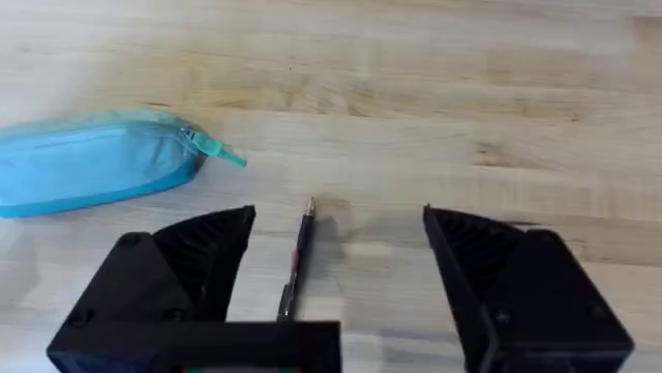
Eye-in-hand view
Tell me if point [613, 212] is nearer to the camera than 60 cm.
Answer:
Yes.
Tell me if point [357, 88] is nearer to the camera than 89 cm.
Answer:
Yes.
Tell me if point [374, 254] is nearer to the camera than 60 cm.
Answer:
Yes.
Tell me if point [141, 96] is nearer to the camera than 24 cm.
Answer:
No.
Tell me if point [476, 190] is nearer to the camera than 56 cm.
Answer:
Yes.
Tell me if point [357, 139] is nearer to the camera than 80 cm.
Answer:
Yes.
